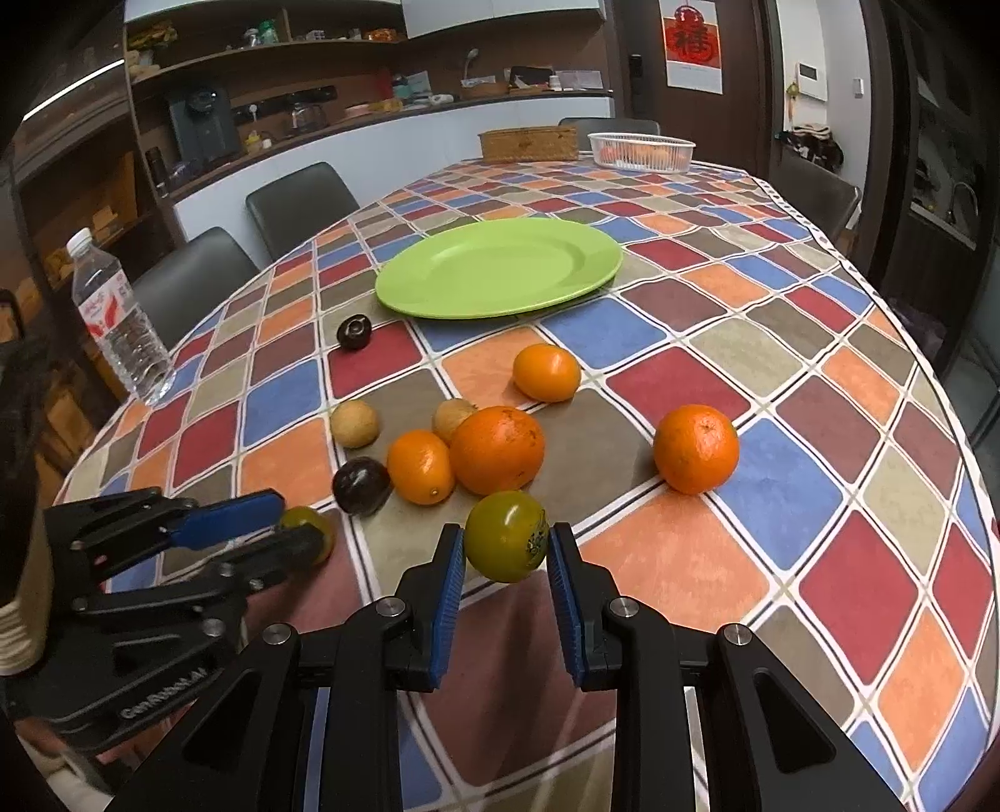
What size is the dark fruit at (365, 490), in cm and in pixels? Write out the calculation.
Physical size ≈ 2.5 cm
Opposite edges: (341, 466), (381, 506)
Apparent size = √((381 − 341)² + (506 − 466)²) = 57 px
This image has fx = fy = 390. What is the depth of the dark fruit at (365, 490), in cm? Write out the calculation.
Distance from the camera = focal length × physical size / apparent size = 390 × 2.5 / 57 = 17.1 cm
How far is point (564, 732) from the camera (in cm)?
10.3
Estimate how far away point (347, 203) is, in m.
1.049
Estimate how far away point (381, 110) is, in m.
1.418
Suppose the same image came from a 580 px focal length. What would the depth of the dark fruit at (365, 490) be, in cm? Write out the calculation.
Distance from the camera = focal length × physical size / apparent size = 580 × 2.5 / 57 = 25.4 cm
